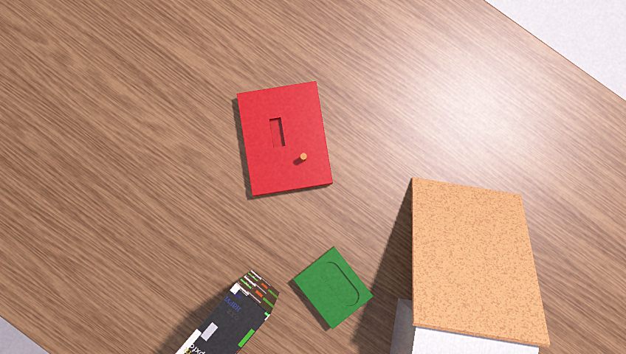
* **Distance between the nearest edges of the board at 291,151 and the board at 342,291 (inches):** 2.5
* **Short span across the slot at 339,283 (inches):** 0.8
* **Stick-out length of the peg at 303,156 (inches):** 0.8
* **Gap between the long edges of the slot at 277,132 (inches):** 0.5
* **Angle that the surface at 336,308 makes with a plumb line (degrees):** 90
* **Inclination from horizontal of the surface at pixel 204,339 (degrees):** 0
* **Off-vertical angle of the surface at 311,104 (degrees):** 90
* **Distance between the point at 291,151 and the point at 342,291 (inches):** 5.9
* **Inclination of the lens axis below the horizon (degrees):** 86
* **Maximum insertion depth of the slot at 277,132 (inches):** 0.4
